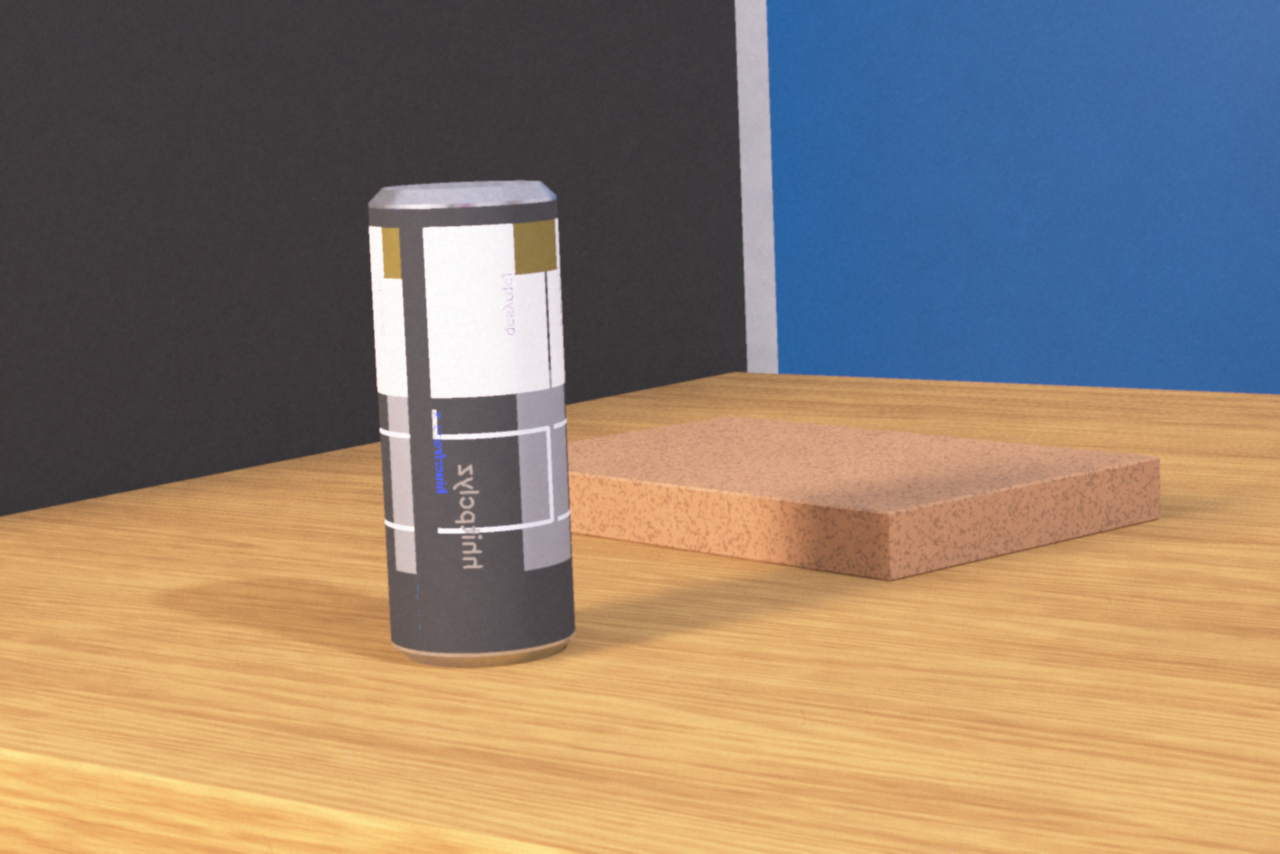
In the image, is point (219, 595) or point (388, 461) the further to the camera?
point (219, 595)

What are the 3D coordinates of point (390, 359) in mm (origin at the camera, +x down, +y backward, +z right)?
(-19, -738, -69)

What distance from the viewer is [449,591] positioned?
73.7 cm

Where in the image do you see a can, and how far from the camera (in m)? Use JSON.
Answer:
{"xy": [472, 421], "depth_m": 0.730}

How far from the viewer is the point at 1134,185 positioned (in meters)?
2.206

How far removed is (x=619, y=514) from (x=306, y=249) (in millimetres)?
303

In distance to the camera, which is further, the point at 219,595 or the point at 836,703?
the point at 219,595

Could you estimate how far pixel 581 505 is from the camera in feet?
3.116

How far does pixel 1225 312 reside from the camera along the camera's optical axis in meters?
2.172

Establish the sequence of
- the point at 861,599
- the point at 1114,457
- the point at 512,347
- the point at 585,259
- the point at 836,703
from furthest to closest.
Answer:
the point at 585,259
the point at 1114,457
the point at 861,599
the point at 512,347
the point at 836,703

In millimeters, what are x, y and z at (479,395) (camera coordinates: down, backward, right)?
(-9, -729, -44)

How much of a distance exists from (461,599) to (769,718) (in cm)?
10.8

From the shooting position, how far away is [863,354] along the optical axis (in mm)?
2386

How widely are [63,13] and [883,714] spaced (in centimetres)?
54.4

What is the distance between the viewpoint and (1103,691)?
2.251 feet

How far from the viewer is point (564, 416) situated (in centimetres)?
75.2

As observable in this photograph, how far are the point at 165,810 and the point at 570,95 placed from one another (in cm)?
74.3

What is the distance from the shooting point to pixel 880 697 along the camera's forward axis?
0.689m
